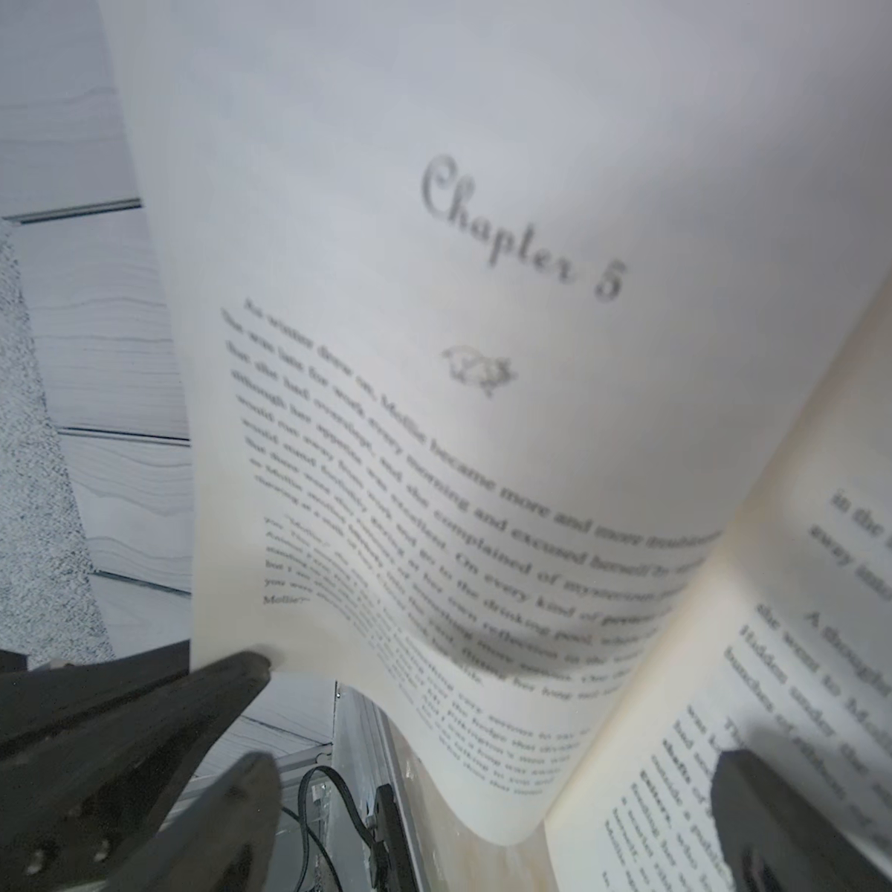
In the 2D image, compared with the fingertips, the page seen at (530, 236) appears higher.
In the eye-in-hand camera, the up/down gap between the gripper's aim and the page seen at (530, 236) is 8.4 centimeters up.
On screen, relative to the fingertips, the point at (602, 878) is lower.
